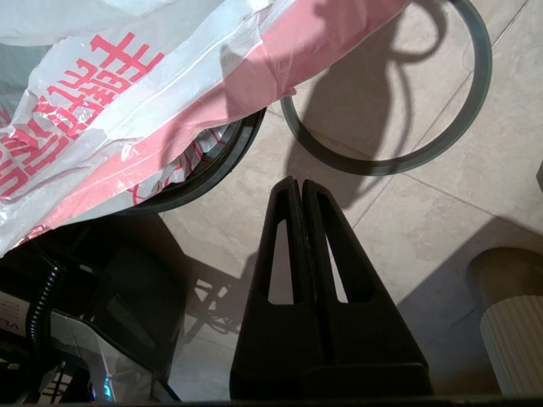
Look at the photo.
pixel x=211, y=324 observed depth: 33.0 inches
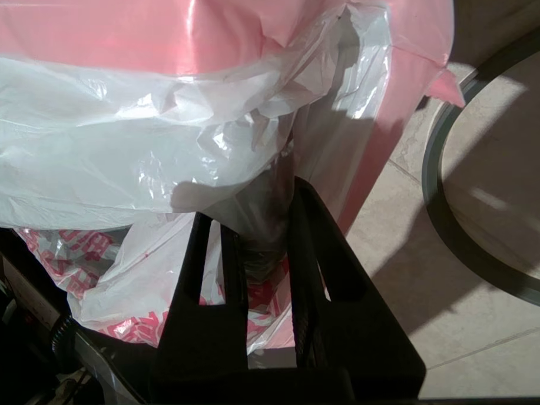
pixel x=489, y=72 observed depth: 12.8 inches
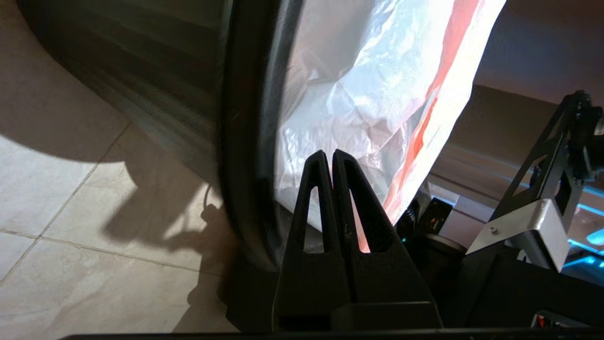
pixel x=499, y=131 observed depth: 45.1 inches
